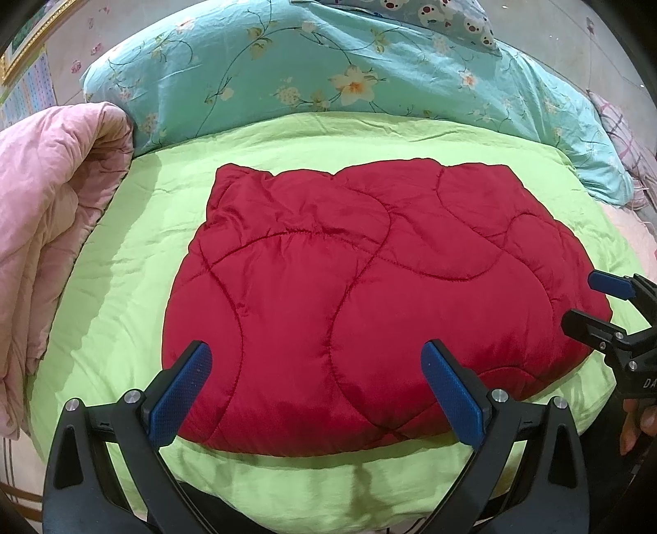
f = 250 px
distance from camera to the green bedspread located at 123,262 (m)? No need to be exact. I'd estimate 0.34 metres.
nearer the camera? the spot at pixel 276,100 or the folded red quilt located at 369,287 The folded red quilt located at 369,287 is closest.
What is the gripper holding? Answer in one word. Nothing
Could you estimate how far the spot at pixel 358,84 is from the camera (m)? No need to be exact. 0.45 metres.
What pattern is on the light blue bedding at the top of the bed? It has a floral pattern with flowers, stems and leaves.
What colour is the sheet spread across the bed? The sheet is light green.
